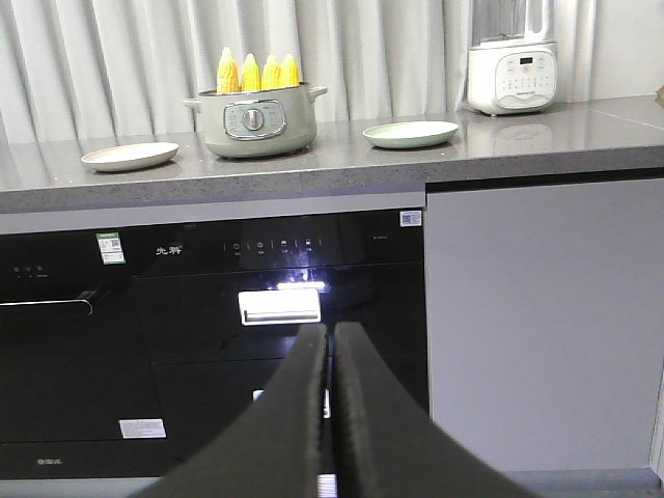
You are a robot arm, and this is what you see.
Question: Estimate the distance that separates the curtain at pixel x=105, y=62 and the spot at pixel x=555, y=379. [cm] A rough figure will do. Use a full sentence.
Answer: The distance separating the curtain at pixel x=105, y=62 and the spot at pixel x=555, y=379 is roughly 145 centimeters.

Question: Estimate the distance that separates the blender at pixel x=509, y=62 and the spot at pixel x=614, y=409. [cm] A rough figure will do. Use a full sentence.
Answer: The distance separating the blender at pixel x=509, y=62 and the spot at pixel x=614, y=409 is roughly 81 centimeters.

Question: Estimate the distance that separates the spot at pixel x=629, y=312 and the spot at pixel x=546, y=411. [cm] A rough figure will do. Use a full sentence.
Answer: The distance separating the spot at pixel x=629, y=312 and the spot at pixel x=546, y=411 is roughly 27 centimeters.

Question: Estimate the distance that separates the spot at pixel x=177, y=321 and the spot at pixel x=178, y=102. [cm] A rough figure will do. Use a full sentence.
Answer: The distance separating the spot at pixel x=177, y=321 and the spot at pixel x=178, y=102 is roughly 76 centimeters.

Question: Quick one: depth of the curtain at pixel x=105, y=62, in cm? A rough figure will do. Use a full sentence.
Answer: In this image, the depth of the curtain at pixel x=105, y=62 is roughly 152 centimeters.

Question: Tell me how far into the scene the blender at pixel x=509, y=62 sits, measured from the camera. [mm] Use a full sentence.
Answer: From the viewpoint of this photo, the blender at pixel x=509, y=62 is 1256 millimeters away.

